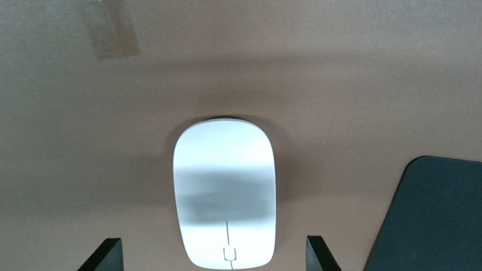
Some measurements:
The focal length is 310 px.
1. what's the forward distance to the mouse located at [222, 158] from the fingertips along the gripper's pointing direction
1.6 cm.
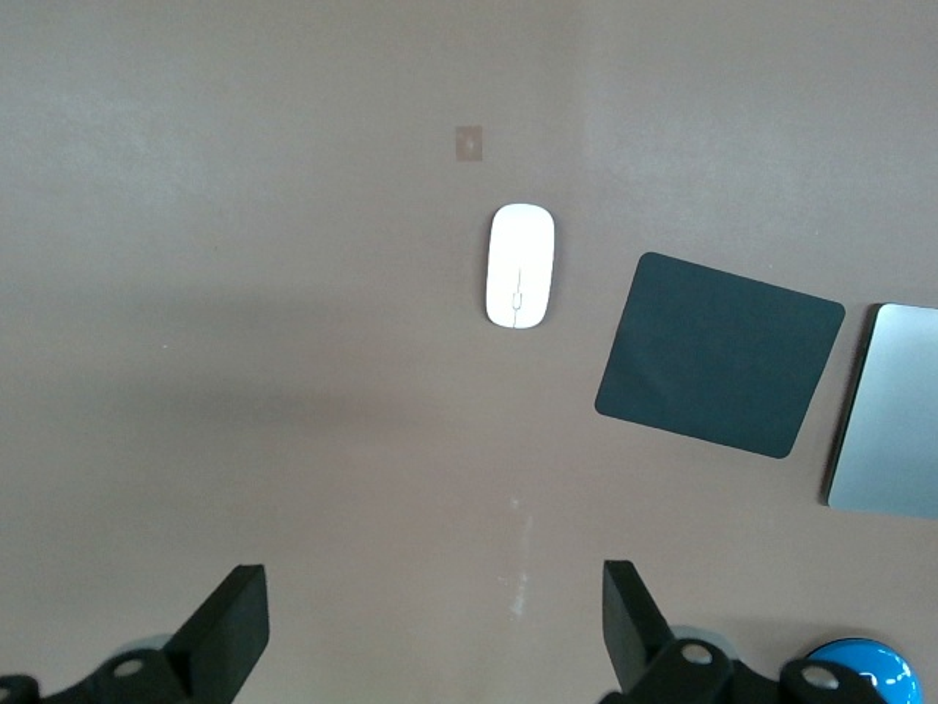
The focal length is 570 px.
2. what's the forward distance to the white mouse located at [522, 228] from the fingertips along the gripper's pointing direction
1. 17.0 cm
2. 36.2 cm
2
